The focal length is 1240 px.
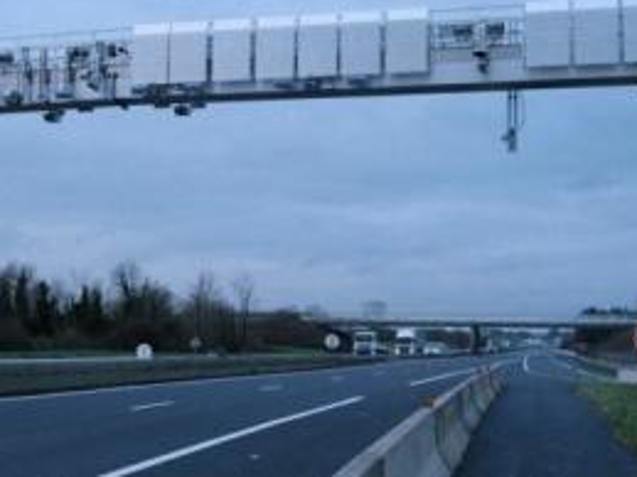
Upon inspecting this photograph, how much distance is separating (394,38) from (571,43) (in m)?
3.20

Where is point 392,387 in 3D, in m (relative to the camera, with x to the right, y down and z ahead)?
(2.33, 4.77, 40.16)

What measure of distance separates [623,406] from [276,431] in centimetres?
1039

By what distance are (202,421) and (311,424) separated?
77.5 inches

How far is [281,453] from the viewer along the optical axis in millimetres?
16821

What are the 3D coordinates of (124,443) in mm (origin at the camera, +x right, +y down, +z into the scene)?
(-2746, 2893, 17362)

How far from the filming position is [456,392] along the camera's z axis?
19.0m

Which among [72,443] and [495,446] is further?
[495,446]

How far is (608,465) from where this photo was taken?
17.0 m

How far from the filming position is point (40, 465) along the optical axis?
1432cm

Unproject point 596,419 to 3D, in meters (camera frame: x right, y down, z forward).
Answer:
(5.98, 3.90, 27.42)

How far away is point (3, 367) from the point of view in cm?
3032

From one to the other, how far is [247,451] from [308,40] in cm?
936

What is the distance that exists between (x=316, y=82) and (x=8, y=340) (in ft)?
154

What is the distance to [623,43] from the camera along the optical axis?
22.7 metres

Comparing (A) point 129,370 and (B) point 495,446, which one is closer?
(B) point 495,446

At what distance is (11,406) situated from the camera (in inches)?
979

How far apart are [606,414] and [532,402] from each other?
8.10 meters

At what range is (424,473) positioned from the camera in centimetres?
1137

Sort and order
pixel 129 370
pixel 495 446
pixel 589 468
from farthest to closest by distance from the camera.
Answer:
pixel 129 370
pixel 495 446
pixel 589 468

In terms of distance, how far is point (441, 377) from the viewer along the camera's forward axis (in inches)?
2034

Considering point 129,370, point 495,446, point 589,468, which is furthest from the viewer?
point 129,370
